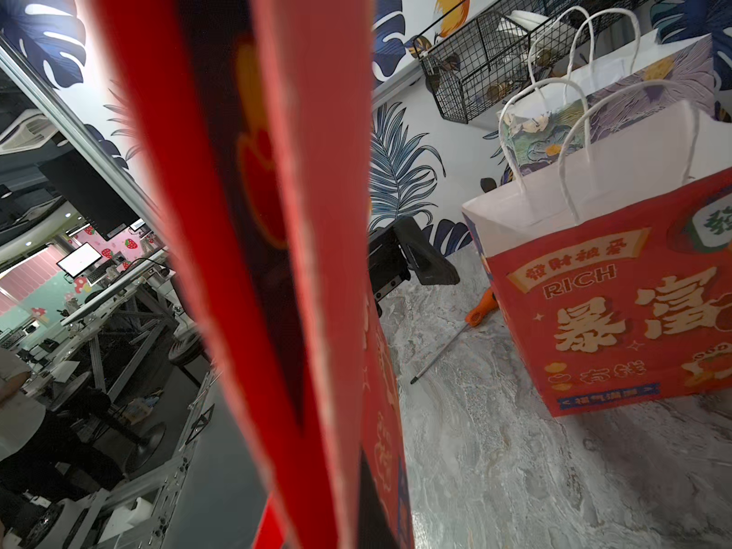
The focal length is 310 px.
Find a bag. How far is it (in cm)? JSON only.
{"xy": [643, 284], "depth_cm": 27.8}
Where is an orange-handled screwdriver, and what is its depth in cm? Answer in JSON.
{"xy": [475, 321], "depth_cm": 57.3}
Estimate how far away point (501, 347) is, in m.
0.515
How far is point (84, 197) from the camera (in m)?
0.776
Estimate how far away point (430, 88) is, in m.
0.658
